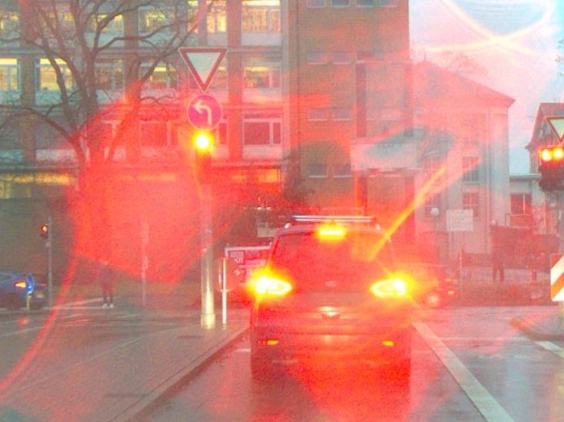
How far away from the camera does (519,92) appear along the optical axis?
72.1 ft

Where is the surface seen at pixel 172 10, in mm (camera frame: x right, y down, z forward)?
(-1815, -3204, 22375)

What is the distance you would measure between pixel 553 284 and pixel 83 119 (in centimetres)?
828

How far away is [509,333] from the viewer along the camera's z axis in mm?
21969

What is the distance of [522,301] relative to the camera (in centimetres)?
2196

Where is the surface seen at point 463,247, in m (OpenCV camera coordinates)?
(3.06, 0.59, 22.16)

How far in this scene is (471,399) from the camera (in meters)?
22.0

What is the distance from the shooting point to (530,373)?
21.9 metres

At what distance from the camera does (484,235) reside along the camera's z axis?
2210cm

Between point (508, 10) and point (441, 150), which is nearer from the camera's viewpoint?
point (441, 150)

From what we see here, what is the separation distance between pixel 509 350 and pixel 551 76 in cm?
576

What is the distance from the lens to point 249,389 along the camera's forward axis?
1435 centimetres

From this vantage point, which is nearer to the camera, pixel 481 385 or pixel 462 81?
pixel 481 385

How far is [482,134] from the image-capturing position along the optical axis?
25.3 m

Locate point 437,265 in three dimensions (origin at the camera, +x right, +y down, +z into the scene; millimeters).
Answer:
(2643, 873, 22279)

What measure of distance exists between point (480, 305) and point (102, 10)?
309 inches

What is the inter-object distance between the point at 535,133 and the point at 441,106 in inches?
64.6

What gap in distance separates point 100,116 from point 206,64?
1.95m

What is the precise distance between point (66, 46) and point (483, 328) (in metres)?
8.28

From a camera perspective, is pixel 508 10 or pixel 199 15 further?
pixel 508 10

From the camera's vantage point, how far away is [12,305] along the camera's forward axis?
38891 millimetres
